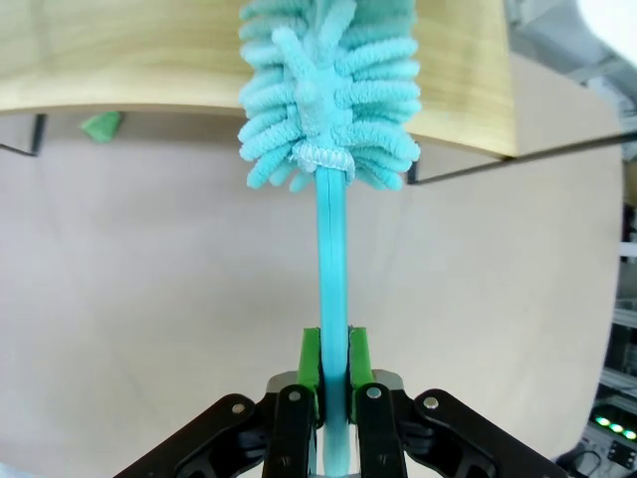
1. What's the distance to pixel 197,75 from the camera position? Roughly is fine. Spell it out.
One hundred sixty-four millimetres.
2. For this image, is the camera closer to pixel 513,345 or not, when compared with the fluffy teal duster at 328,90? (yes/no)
No.
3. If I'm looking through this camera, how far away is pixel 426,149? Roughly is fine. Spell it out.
Three hundred sixty-four millimetres.
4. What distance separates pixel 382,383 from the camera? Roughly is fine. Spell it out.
One hundred thirteen millimetres.
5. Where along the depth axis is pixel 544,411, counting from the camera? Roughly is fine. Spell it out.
Four hundred thirty millimetres.
